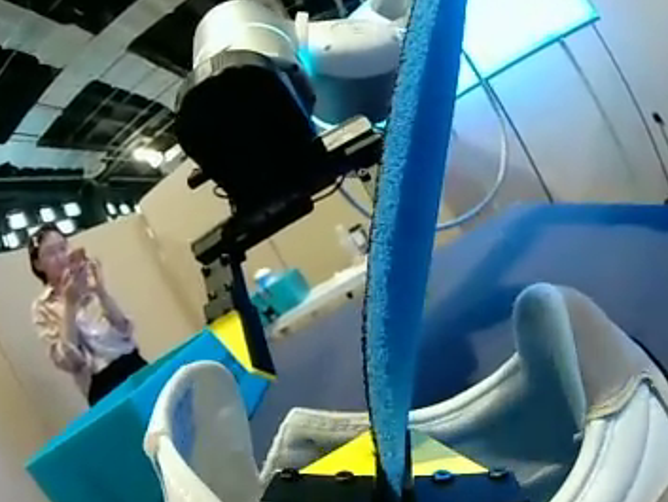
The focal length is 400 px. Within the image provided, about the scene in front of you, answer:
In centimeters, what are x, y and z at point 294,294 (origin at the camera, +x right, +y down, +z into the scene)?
(-19.2, 20.6, 191.1)

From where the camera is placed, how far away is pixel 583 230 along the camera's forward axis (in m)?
0.482

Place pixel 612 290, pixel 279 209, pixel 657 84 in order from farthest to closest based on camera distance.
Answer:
pixel 657 84 > pixel 612 290 > pixel 279 209

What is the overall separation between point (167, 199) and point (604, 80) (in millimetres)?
2908

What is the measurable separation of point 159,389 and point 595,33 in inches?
101.65

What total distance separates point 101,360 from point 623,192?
271.0 cm

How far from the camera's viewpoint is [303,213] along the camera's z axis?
0.813 ft

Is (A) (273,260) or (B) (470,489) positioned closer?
(B) (470,489)

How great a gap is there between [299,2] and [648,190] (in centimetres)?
516.7

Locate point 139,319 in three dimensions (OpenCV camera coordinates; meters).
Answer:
(-1.300, 0.420, 2.400)

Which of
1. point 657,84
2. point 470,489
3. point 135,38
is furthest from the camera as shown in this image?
point 135,38

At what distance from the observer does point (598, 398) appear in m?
0.090

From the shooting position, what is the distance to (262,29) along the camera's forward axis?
12.12 inches

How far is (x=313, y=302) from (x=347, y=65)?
1.560 metres

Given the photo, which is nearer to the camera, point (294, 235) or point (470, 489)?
point (470, 489)

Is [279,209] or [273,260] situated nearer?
[279,209]

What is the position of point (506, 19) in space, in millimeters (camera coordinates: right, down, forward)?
(668, -979, 1352)

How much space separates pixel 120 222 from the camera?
2638 millimetres

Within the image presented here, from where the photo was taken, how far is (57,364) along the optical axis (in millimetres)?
1228

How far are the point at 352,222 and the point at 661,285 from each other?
2.006 meters

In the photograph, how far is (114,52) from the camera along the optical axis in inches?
166.20

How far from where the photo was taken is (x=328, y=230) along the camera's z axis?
2307mm

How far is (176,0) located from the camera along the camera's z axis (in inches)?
159.04
